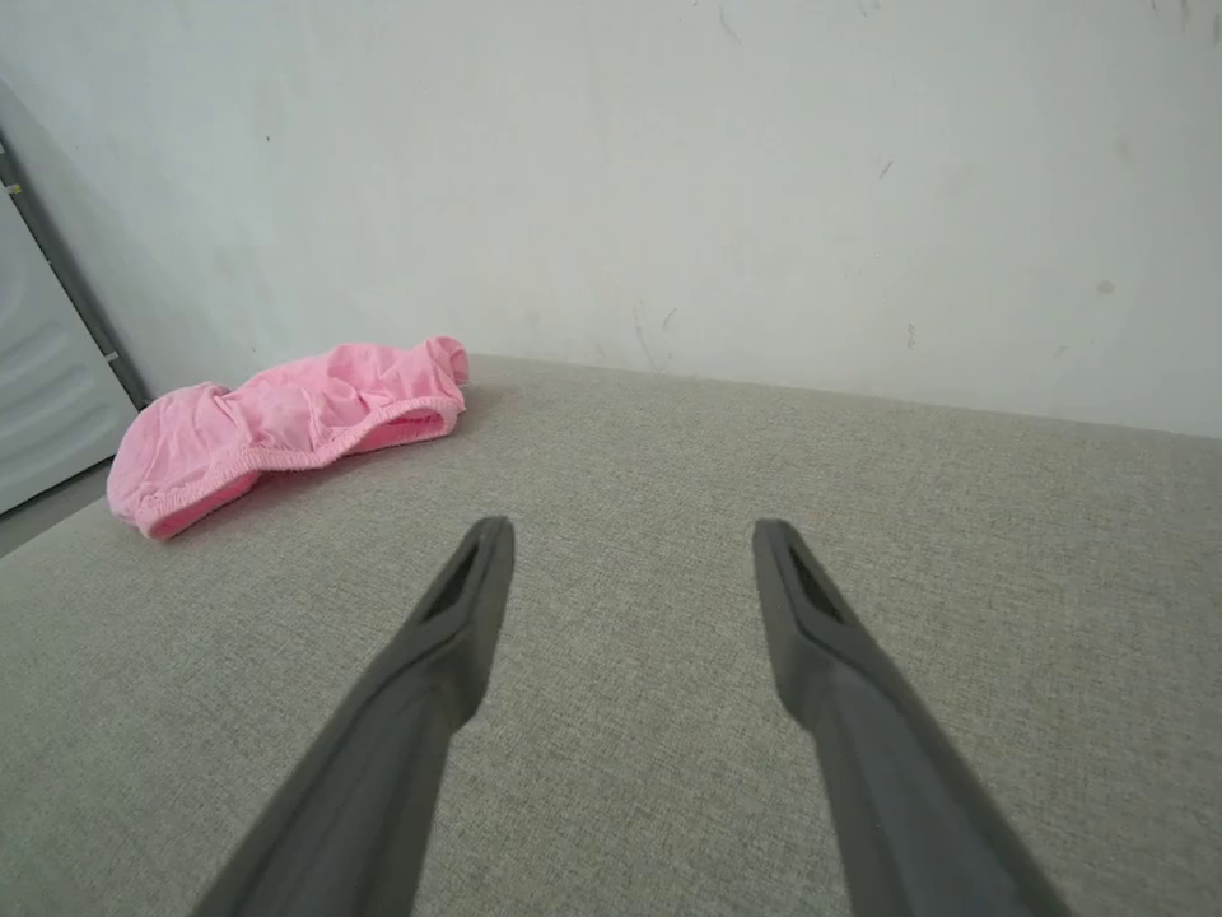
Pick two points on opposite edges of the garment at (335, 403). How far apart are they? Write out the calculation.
Physical span ≈ 25.3 cm
Edge pixels: (107, 489), (466, 355)
Span in the image = √((466 - 107)² + (489 - 355)²) = 383 px
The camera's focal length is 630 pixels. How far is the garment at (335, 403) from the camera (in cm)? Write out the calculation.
Depth = focal length × physical span / span in the image = 630 × 25.3 / 383 = 41.6 cm
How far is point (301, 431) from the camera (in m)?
0.399
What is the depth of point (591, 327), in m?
0.682
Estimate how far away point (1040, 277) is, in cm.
43.6
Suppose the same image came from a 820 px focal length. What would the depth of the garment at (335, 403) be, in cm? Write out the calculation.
Depth = focal length × physical span / span in the image = 820 × 25.3 / 383 = 54.2 cm
